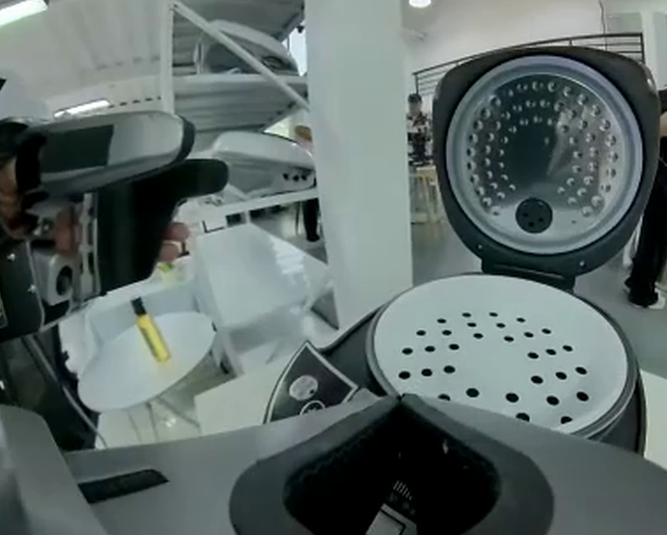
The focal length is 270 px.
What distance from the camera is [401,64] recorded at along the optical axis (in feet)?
2.38

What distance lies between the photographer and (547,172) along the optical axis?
22.9cm

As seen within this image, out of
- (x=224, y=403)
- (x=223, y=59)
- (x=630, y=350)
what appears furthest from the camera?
(x=223, y=59)

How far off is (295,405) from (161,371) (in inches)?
29.52

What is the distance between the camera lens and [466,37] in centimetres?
463.0

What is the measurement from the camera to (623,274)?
1301mm

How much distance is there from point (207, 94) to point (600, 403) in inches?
48.26

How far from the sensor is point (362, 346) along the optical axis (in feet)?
0.77

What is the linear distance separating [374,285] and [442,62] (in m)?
7.26

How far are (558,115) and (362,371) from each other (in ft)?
1.08

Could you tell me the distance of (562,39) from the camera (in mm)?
3084

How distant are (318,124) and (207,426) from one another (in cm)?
84.0

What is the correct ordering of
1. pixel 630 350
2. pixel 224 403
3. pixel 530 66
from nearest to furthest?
pixel 630 350
pixel 530 66
pixel 224 403

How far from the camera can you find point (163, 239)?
0.20m

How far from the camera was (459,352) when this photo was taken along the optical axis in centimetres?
24.1

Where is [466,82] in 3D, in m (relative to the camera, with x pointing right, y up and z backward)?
(0.142, 0.219, -0.244)

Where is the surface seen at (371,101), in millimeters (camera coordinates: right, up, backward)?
(95, 511, -738)

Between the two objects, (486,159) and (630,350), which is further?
(486,159)

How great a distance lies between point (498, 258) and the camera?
0.30 metres

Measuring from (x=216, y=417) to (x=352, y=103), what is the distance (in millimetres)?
831

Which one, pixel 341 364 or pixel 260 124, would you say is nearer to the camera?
pixel 341 364

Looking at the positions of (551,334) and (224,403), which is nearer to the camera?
(551,334)

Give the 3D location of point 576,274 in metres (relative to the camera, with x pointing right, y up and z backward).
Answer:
(0.280, -0.008, -0.229)
